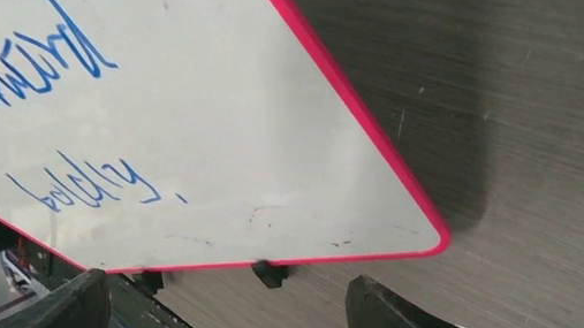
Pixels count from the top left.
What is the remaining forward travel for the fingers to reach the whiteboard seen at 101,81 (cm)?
14.3 centimetres.

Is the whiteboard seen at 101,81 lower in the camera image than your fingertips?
No.

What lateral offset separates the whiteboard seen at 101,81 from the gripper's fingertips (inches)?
My estimate is 2.6 inches to the left.

